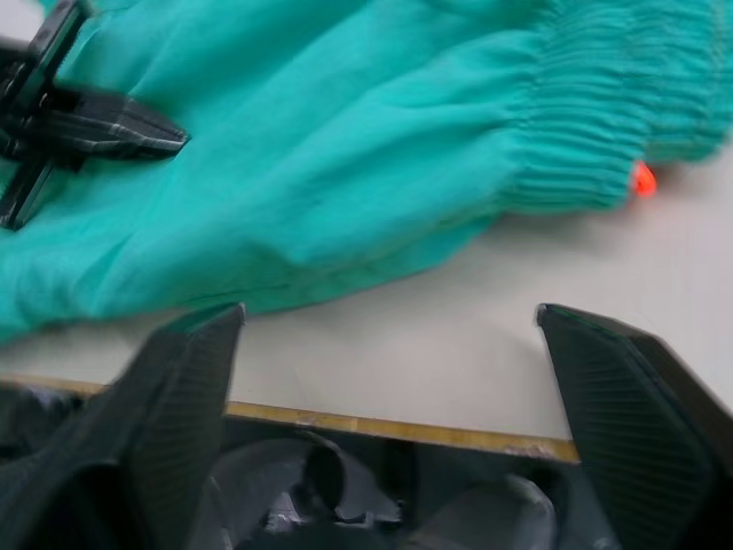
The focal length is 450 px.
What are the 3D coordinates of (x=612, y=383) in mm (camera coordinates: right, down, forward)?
(41, 18, 73)

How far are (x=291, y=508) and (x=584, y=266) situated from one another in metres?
0.467

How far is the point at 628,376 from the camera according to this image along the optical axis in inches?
2.70

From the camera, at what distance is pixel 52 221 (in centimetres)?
21.2

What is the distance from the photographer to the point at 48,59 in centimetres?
20.1

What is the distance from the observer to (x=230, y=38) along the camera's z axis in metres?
0.164

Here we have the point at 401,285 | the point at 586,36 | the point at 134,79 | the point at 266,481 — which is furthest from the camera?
the point at 266,481

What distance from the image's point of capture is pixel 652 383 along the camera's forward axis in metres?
0.066

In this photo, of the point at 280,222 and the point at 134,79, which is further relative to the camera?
the point at 134,79

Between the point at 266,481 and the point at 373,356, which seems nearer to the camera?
the point at 373,356

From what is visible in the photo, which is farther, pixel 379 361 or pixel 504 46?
pixel 379 361

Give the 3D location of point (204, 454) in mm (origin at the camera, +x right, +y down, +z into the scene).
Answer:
(-28, 31, 77)

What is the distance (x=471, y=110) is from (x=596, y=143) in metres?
0.027

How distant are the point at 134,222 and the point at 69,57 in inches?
4.25

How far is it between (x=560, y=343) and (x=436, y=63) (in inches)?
2.87

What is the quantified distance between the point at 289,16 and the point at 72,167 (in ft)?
0.457

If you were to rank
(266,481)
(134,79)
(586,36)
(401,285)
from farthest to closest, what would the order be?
1. (266,481)
2. (134,79)
3. (401,285)
4. (586,36)

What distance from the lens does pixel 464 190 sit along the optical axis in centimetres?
10.1

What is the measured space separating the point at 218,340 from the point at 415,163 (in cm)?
5.9

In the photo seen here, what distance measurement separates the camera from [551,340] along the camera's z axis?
96mm

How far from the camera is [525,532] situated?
0.997 ft

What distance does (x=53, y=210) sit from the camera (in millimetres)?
218

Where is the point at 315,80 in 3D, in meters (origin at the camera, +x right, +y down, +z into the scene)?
(-0.014, -0.057, 0.130)
